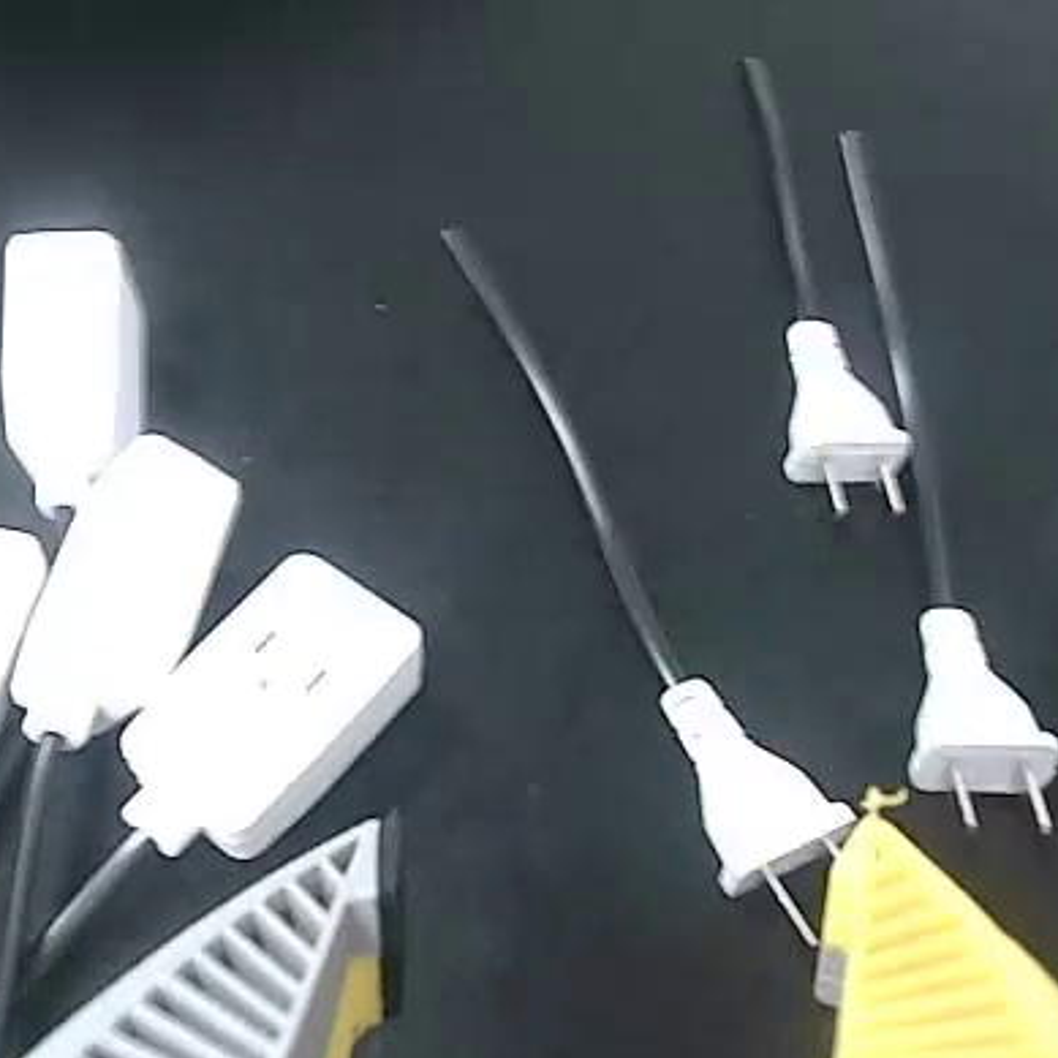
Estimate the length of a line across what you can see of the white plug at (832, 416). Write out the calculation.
Physical size ≈ 2.1 cm
Edge pixels: (793, 416), (891, 418)
Size in pixels = √((891 - 793)² + (418 - 416)²) = 98 px
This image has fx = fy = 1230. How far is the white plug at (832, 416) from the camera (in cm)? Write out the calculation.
Depth = focal length × physical size / size in pixels = 1230 × 2.1 / 98 = 26.4 cm
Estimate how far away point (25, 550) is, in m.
0.22
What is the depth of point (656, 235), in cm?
31.1
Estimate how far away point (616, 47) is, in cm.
35.2
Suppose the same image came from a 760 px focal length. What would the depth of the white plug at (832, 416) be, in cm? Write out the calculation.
Depth = focal length × physical size / size in pixels = 760 × 2.1 / 98 = 16.3 cm
